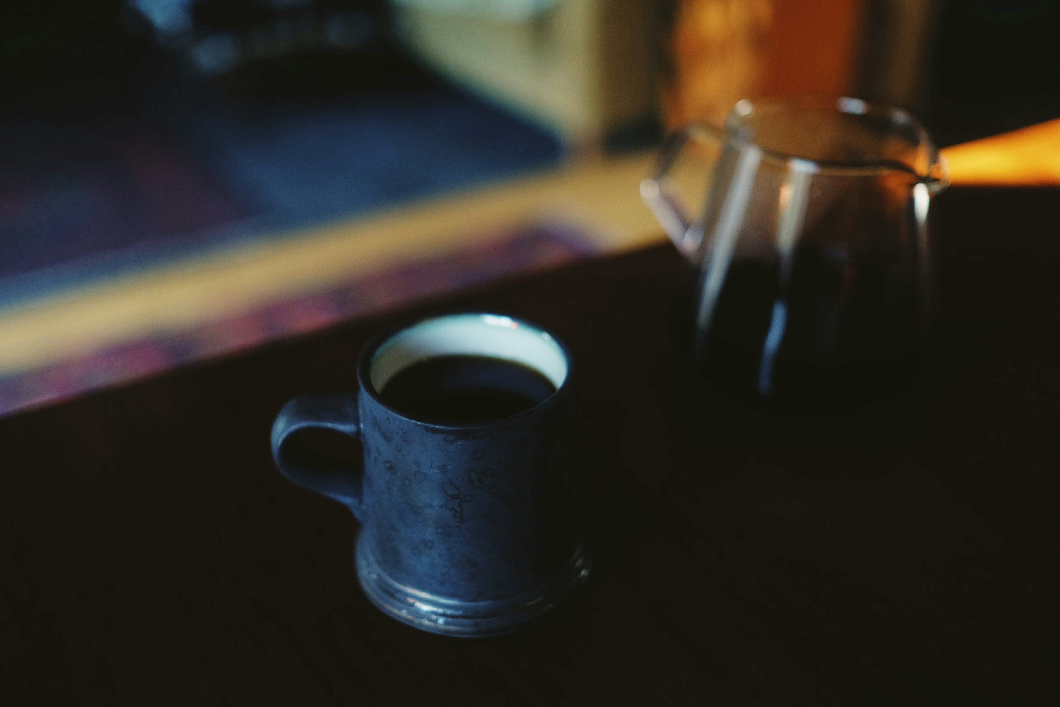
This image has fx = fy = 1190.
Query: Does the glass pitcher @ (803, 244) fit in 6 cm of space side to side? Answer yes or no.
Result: No
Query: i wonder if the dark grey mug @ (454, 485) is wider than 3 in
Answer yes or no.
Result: Yes
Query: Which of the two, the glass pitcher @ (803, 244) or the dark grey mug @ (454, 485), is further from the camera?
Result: The glass pitcher
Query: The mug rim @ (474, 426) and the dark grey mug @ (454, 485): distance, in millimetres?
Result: 26 mm
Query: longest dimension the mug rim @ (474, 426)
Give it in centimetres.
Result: 8.0 cm
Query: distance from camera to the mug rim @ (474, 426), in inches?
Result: 16.1 in
